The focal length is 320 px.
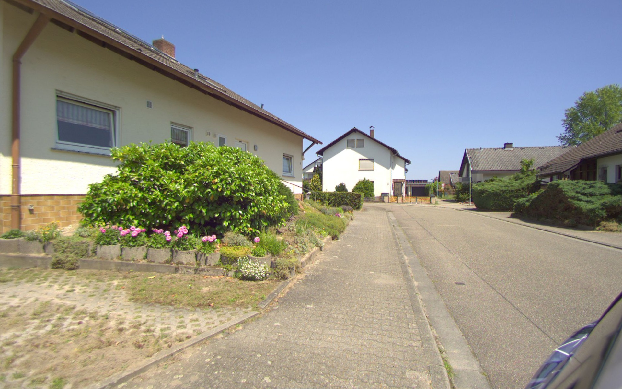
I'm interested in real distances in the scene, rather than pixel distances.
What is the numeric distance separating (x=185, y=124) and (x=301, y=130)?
894 centimetres

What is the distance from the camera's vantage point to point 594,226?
41.1ft

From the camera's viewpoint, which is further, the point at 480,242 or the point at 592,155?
the point at 592,155

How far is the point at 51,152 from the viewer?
247 inches

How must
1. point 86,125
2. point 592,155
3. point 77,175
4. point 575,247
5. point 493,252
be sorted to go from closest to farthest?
point 77,175
point 86,125
point 493,252
point 575,247
point 592,155

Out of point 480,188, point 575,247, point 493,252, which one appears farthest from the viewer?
point 480,188

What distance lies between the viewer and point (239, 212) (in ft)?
18.3

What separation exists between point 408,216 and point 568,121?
2291 inches

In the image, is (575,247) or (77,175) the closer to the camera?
(77,175)

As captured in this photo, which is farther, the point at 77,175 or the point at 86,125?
the point at 86,125

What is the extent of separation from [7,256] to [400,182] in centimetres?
4485

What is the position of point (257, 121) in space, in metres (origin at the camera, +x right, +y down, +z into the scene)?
(-2.12, -2.88, 13.78)

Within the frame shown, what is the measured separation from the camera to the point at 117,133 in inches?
303

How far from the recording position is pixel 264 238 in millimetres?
6116

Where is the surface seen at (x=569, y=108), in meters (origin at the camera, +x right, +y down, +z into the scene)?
(47.82, -14.37, 58.58)

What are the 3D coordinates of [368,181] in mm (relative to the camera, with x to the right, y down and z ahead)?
(7576, -1153, 39756)

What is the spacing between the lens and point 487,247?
8.48 meters

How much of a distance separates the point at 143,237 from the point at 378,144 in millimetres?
39143

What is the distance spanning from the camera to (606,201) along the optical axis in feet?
39.7

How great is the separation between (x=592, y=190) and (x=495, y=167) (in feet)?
89.7

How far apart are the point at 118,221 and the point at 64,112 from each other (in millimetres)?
2923

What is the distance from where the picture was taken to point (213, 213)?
18.3 ft

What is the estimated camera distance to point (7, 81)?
5618 mm
